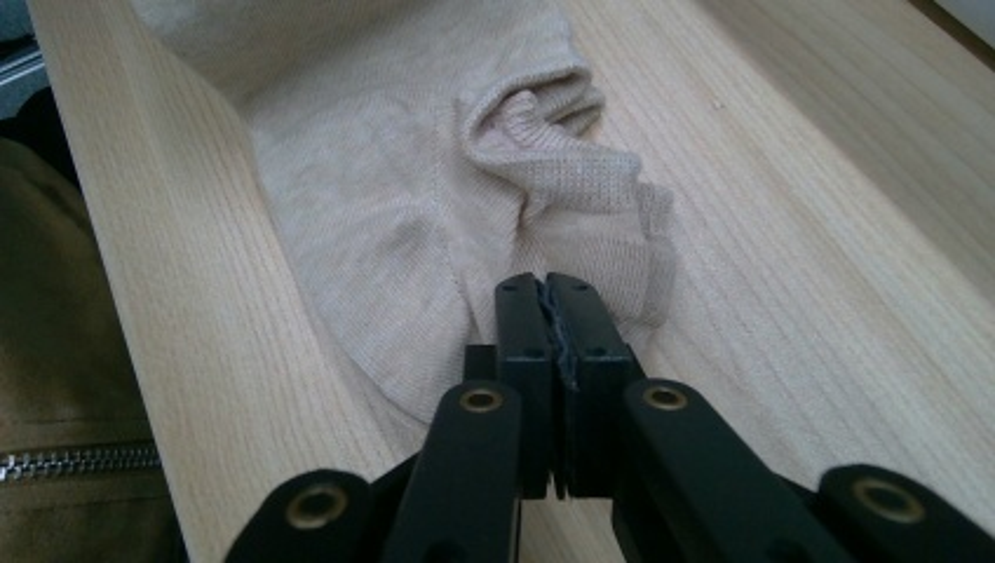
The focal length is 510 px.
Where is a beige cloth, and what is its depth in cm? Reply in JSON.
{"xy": [416, 104], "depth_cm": 12.7}
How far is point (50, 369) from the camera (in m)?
0.15
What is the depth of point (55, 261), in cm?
17.3
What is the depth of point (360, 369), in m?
0.12
